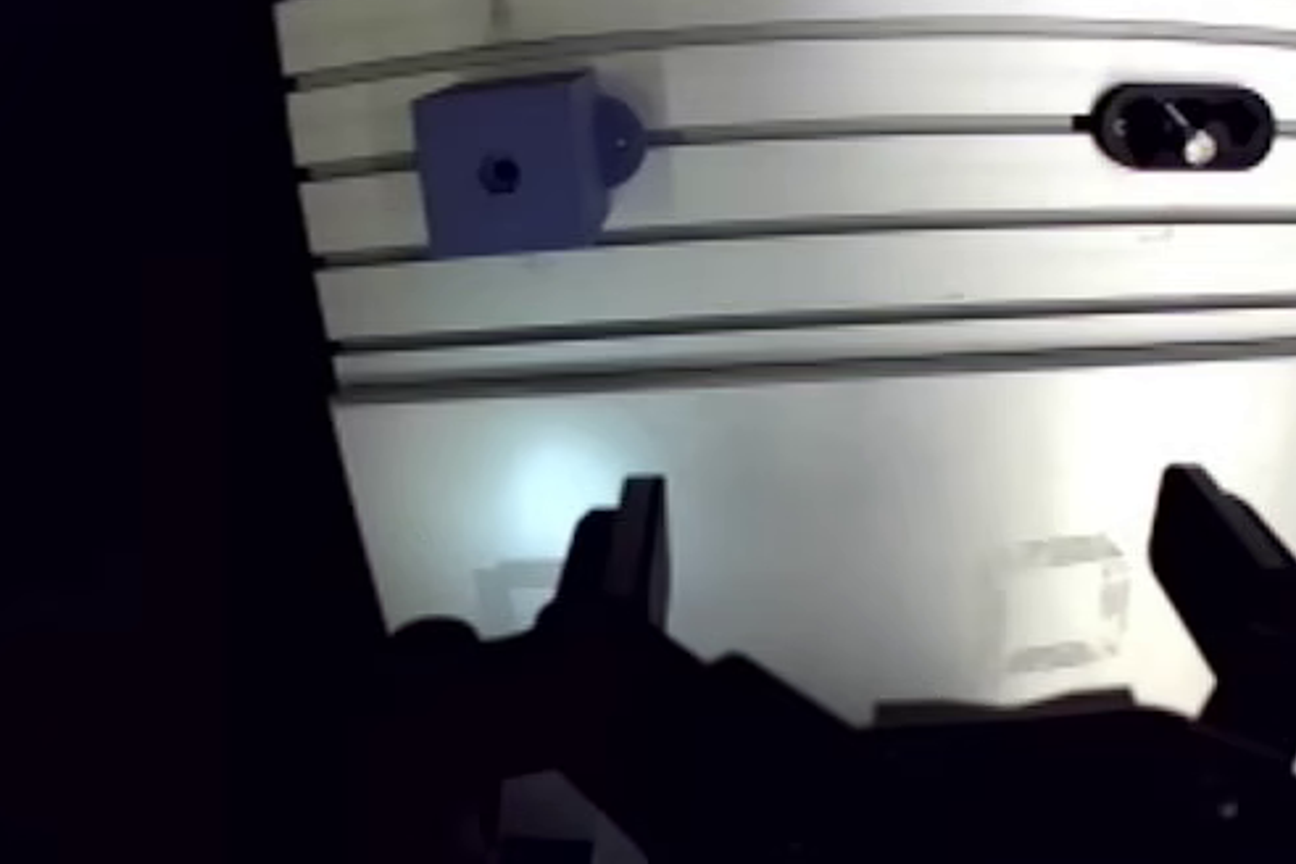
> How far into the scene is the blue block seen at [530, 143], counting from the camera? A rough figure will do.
427 millimeters
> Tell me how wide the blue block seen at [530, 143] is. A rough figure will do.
75 millimeters
